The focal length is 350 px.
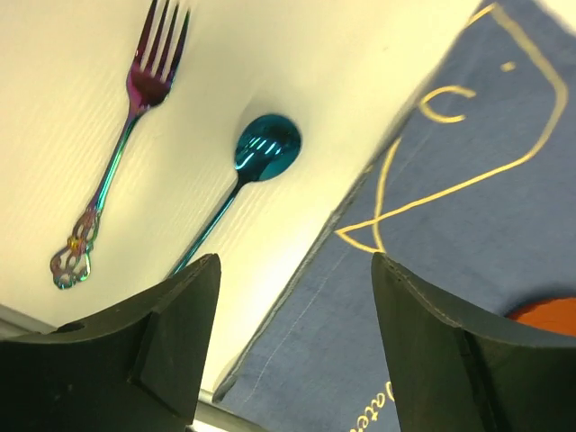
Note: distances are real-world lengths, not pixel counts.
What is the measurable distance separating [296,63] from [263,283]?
0.161m

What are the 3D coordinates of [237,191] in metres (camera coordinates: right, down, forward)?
(-0.040, -0.018, 0.252)

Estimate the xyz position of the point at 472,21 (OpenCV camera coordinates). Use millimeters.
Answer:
(129, -140, 249)

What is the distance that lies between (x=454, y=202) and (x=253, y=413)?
24.3cm

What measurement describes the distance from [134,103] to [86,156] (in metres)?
0.047

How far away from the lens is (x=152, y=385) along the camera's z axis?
81mm

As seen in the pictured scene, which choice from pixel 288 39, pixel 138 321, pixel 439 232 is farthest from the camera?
pixel 439 232

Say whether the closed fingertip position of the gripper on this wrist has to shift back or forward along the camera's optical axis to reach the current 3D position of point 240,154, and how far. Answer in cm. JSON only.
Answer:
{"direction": "forward", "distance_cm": 8.9}

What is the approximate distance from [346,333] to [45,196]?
0.813 ft

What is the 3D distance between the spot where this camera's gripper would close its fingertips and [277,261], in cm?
12.4

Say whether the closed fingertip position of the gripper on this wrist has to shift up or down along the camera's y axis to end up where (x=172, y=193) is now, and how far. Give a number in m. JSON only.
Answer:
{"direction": "up", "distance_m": 0.036}

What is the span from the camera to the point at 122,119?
8.89 inches

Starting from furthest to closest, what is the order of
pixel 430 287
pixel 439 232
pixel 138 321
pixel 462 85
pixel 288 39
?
pixel 439 232 > pixel 462 85 > pixel 288 39 > pixel 430 287 > pixel 138 321

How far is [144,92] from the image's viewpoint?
22.3cm

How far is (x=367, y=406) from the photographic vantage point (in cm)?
32.9

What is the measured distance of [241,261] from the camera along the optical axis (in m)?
0.266

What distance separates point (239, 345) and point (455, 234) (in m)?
0.201

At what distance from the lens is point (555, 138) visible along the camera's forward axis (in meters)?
0.284

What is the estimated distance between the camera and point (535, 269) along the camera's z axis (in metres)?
0.321

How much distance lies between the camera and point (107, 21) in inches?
8.24

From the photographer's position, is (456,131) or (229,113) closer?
(229,113)

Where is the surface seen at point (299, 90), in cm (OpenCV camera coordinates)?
(0.5, -8.7, 24.1)

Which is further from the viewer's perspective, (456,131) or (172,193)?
(456,131)

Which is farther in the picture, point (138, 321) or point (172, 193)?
point (172, 193)

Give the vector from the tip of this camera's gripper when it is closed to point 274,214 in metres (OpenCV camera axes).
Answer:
(-0.014, -0.021, 0.112)

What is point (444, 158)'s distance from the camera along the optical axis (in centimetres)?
27.1

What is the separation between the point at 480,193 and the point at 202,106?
0.226 m
